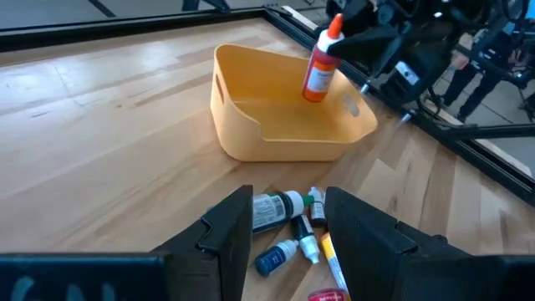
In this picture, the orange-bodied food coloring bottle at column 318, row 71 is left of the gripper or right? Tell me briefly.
Right!
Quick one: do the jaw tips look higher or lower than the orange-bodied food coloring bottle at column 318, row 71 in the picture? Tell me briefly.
The jaw tips are lower in the picture.
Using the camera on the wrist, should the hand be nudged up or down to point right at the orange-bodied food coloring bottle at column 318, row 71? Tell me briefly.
Up in the wrist-cam view.
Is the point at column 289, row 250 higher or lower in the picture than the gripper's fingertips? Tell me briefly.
The point at column 289, row 250 is lower in the picture.
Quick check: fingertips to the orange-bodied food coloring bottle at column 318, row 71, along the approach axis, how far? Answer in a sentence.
That'd be 9.9 in.
